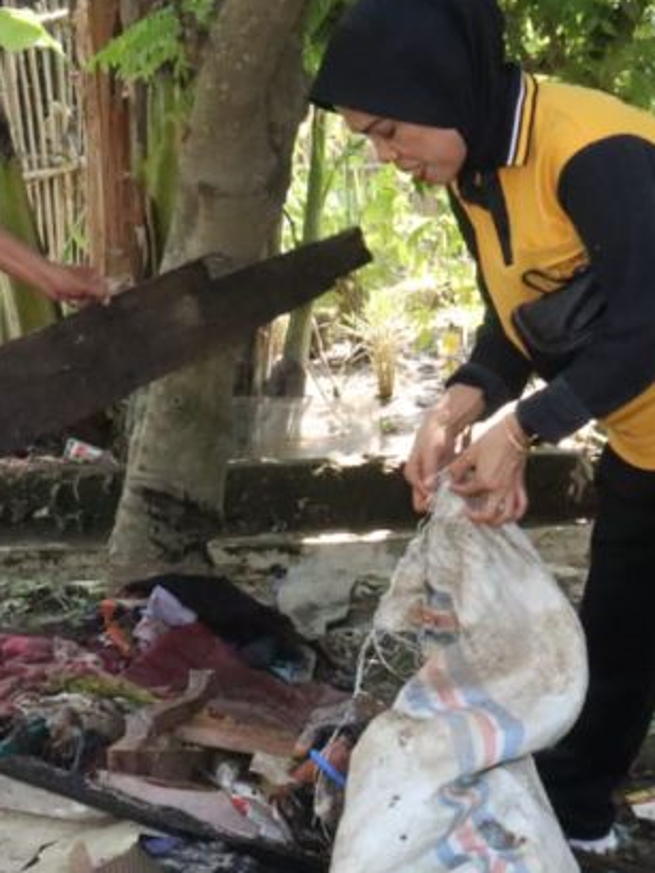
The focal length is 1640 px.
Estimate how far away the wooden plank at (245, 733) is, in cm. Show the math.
Endpoints: (176, 729), (298, 742)
Real size ≈ 27.9 cm
Size in pixels = sqrt((298 - 176)^2 + (742 - 729)^2) = 123 px
Depth = focal length * real size / size in pixels = 1640 * 27.9 / 123 = 372.0 cm
